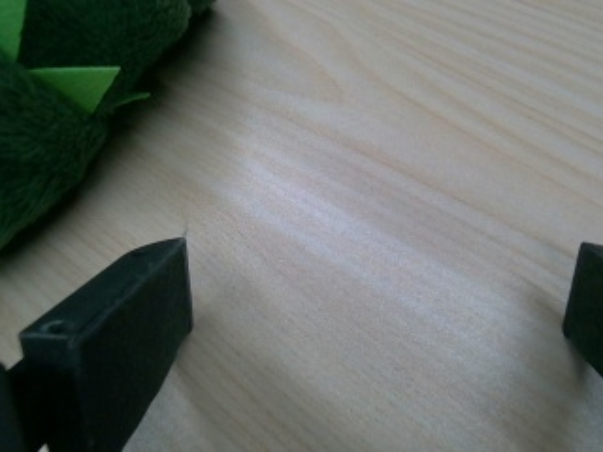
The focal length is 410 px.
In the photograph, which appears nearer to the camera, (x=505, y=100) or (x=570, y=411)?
(x=570, y=411)

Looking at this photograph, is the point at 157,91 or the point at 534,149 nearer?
the point at 534,149

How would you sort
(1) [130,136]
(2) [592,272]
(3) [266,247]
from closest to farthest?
(2) [592,272]
(3) [266,247]
(1) [130,136]

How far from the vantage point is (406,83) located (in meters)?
0.133

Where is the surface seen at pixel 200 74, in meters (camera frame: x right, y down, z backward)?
(-0.034, -0.051, -0.142)

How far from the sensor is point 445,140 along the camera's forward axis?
0.121 metres

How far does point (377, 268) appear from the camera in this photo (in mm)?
104

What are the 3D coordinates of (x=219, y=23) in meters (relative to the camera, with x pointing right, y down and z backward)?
(-0.030, -0.075, -0.153)

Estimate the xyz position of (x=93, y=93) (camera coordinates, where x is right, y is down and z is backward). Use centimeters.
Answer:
(-5.3, -3.4, -10.9)

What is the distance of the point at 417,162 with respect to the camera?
0.118 metres

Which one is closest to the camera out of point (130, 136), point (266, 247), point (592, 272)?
point (592, 272)

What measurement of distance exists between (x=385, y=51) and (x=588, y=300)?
0.104 metres

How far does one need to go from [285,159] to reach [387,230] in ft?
0.122

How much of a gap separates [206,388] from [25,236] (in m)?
0.067

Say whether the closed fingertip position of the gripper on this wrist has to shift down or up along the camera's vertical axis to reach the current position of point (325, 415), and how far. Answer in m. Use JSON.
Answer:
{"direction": "down", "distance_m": 0.035}

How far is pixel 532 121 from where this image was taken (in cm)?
12.2

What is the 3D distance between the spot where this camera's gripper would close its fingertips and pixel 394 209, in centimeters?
1.3

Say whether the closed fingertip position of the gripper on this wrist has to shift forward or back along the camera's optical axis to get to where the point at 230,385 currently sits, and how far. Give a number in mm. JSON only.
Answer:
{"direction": "back", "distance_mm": 17}

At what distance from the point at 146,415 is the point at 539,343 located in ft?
0.299

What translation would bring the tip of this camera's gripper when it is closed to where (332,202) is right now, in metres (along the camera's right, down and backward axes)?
(-0.010, -0.013, -0.003)

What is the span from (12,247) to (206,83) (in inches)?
2.90

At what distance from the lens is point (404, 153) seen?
12.0 centimetres

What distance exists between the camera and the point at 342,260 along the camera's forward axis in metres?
0.106

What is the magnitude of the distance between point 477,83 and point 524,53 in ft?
0.078

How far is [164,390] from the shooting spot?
0.311ft

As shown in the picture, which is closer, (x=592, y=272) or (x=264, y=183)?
(x=592, y=272)

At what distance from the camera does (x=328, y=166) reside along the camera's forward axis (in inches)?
4.73
